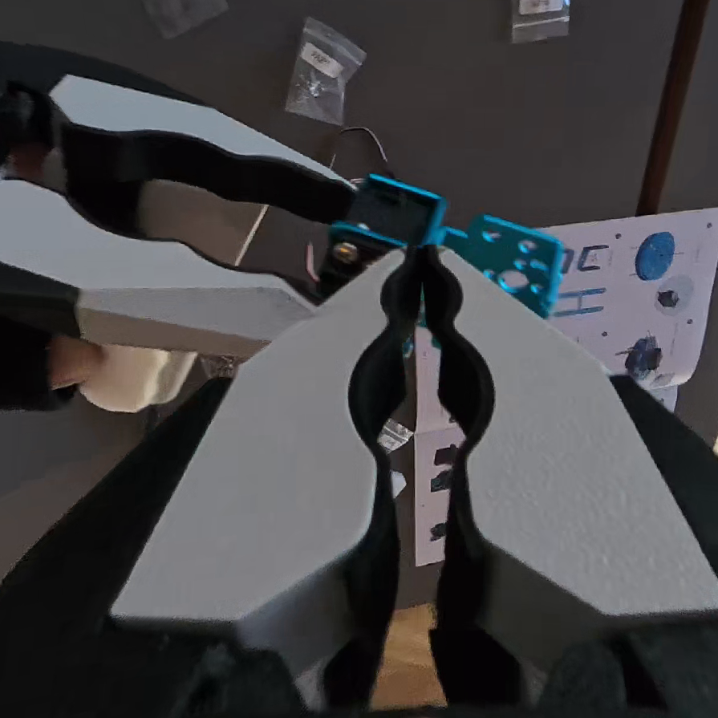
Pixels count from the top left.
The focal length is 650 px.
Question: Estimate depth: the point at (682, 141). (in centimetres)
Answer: 47.7 centimetres or so.

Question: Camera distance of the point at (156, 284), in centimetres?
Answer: About 14.8 centimetres.

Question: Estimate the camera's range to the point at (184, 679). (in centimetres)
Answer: Its depth is about 6.4 centimetres.

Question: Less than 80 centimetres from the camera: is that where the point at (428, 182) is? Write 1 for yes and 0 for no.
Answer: 1

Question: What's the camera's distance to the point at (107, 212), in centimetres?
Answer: Roughly 20.5 centimetres from the viewpoint.

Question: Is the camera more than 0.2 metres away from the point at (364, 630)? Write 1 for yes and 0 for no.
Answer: 0

